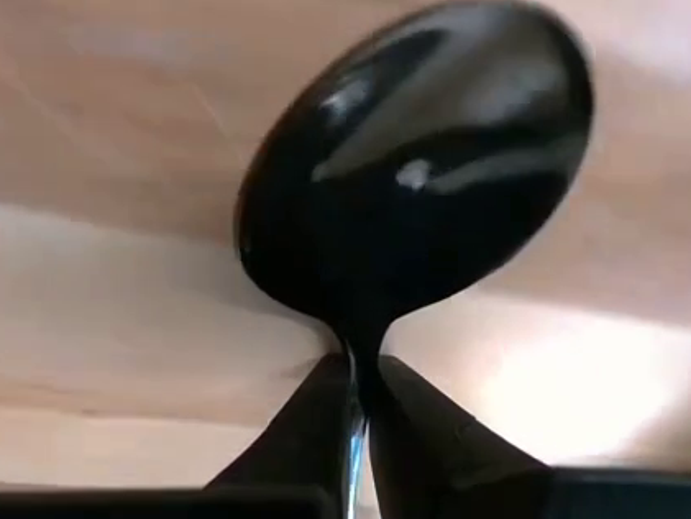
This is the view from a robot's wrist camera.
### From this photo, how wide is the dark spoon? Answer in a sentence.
The estimated width of the dark spoon is 5.9 cm.

